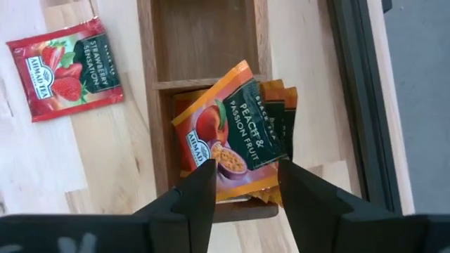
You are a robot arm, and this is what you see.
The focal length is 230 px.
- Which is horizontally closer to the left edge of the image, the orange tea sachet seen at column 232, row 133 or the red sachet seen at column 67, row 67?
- The red sachet
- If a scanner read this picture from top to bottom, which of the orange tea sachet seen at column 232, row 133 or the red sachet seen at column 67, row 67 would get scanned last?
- The orange tea sachet
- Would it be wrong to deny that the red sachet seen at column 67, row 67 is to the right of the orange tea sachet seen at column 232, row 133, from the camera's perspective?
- No
